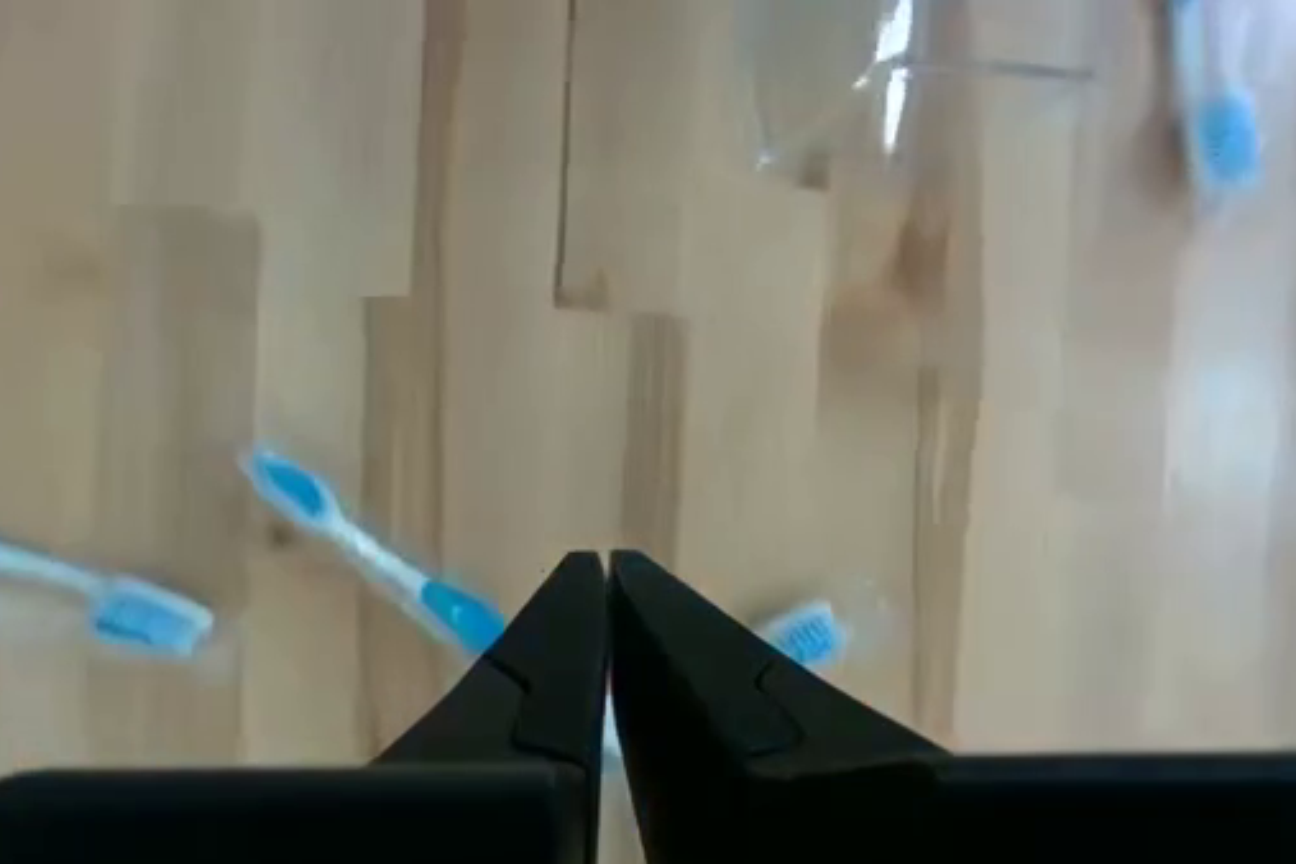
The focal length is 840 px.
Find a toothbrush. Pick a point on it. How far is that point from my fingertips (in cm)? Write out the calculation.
Where the fingertips would meet: at (621, 594), depth: about 10.9 cm
Toothbrush: at (1212, 88), depth: about 28.6 cm
Ahead = object depth - fingertip depth = 28.6 - 10.9 = 17.7 cm
Right of the fingertips: about 22.3 cm
Down from the fingertips: about -14.5 cm
Total distance = sqrt(ahead^2 + right^2 + down^2) = sqrt(17.7^2 + 22.3^2 + (-14.5)^2) = 32.0 cm
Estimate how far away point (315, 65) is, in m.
0.248
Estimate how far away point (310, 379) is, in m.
0.250
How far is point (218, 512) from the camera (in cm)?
24.4
